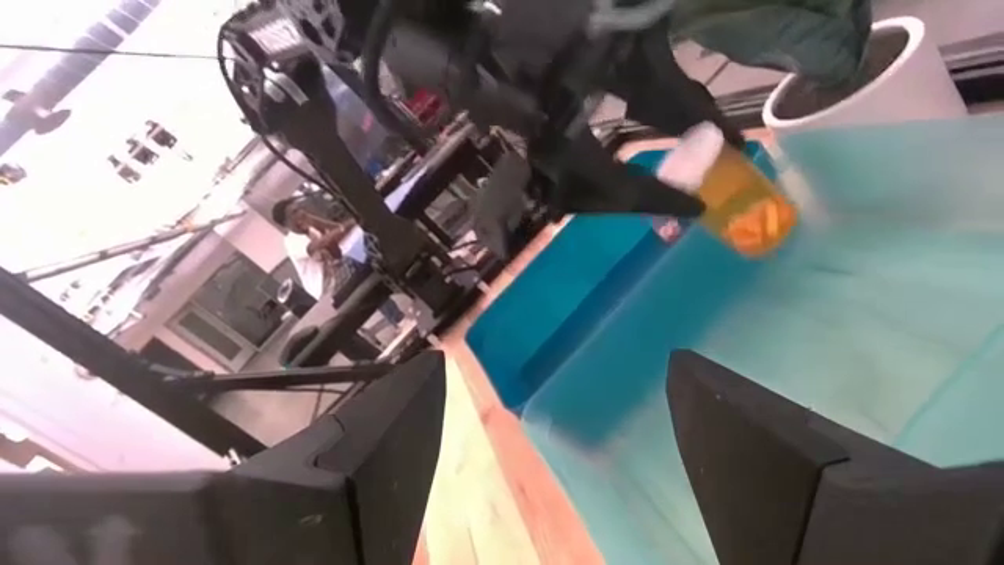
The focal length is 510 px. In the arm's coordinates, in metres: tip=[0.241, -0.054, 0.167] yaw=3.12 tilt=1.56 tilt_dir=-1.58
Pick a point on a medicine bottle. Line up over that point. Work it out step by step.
Medicine bottle: at (736, 195)
Where the gripper would land: below the image
Gap right in the image ≈ 0.081 m
Gap up in the image ≈ 0.165 m
Image right, in the arm's axes = (cos(yaw), sin(yaw)) = (cos(3.12), sin(3.12)) = (-1.000, 0.022)
Image up, in the arm's axes = (-sin(yaw), cos(yaw)) = (-0.022, -1.000)
Move = gap right * image right + gap up * image up = 0.081 * (-1.000, 0.022) + 0.165 * (-0.022, -1.000) = (-0.085, -0.163) m
Goal = tip + move = (0.241, -0.054) + (-0.085, -0.163) = (0.156, -0.217) m
Distance to move = sqrt((-0.085)^2 + (-0.163)^2) = 0.184 m
Lined up before moving (within 0.02 m)? 0.184 >= 0.02, so no
